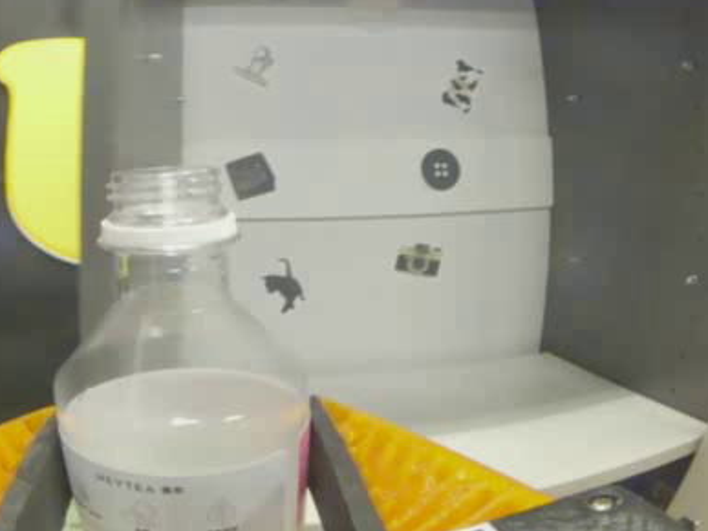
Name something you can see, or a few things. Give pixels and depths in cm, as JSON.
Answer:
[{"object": "bottle", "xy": [182, 440], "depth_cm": 11.0}, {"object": "open cabinet", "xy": [632, 185], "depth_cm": 43.6}]

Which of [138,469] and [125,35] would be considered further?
[125,35]

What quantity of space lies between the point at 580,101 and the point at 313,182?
260 mm

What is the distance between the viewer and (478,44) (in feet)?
1.746

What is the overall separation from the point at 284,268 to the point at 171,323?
40.2 cm

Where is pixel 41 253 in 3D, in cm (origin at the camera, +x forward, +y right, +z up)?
(60.9, -35.5, 0.2)

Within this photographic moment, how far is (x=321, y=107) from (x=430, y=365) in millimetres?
299

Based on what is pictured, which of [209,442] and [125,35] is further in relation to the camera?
[125,35]

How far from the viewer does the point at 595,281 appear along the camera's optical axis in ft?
1.626

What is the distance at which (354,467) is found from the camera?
12.0 cm

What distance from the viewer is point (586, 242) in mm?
509

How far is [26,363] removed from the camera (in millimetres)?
626

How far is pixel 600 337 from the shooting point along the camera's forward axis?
19.14 inches

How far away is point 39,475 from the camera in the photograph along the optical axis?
0.104 m

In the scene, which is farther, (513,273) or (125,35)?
(513,273)

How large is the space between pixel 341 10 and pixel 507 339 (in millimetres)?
401

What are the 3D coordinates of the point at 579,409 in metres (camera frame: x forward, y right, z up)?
(0.433, 0.182, -0.137)

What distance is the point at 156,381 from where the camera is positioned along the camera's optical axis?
11.3 centimetres
